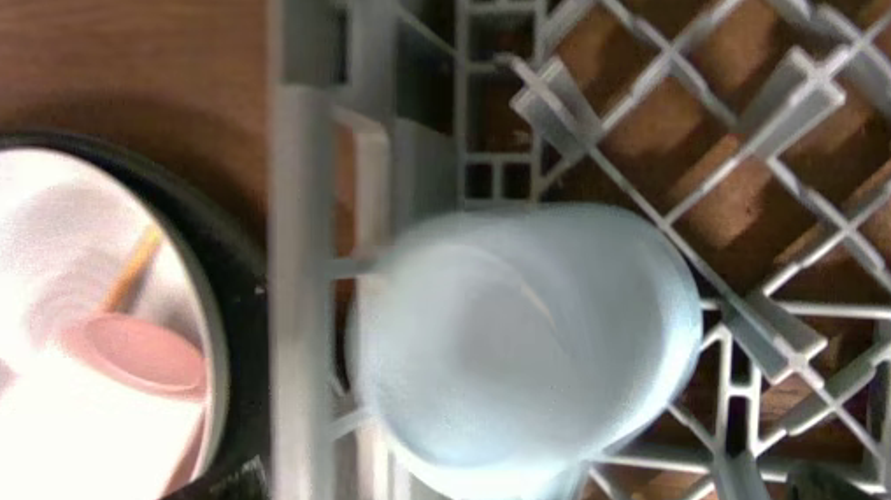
**What is the distance between the camera and the white cup at (527, 334)?
A: 0.16 m
B: 0.25 m
C: 0.07 m
D: 0.11 m**
D

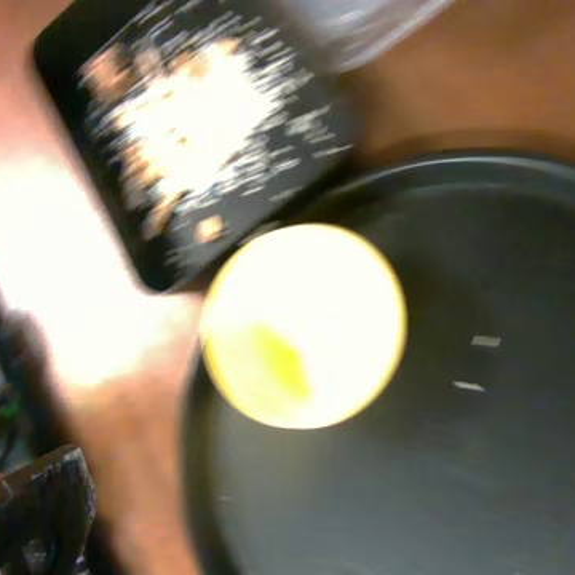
**What is the distance between the camera and the shallow black tray at (171, 257)?
A: 0.68 m
B: 1.16 m
C: 0.40 m**
C

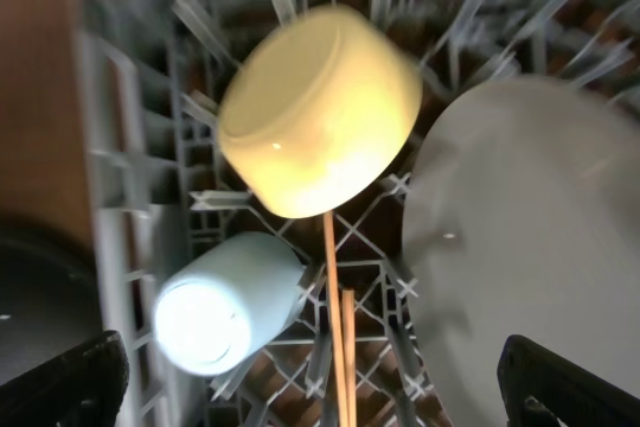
**What is the distance between the camera and the dishwasher rack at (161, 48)?
A: 0.96 m
B: 0.29 m
C: 0.16 m
D: 0.52 m**
B

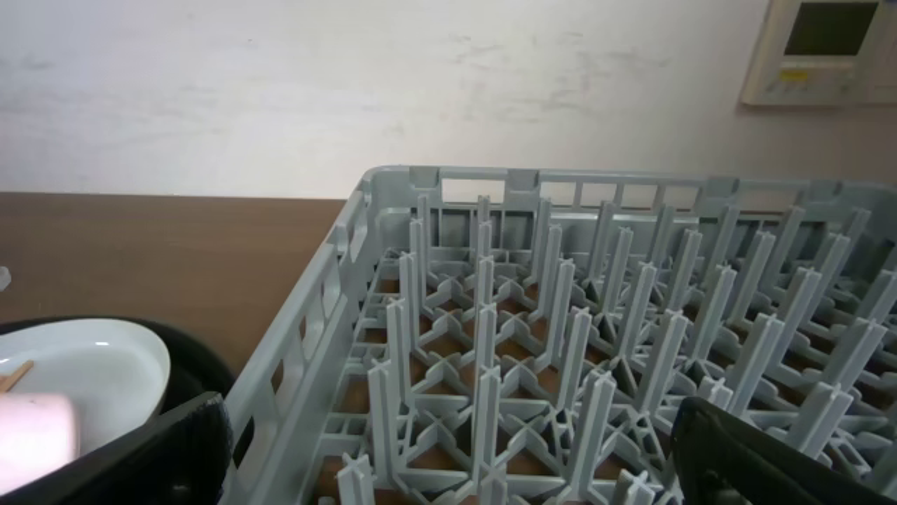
**What is the distance between the camera and the wooden chopstick?
A: 0.34 m
B: 0.15 m
C: 0.73 m**
A

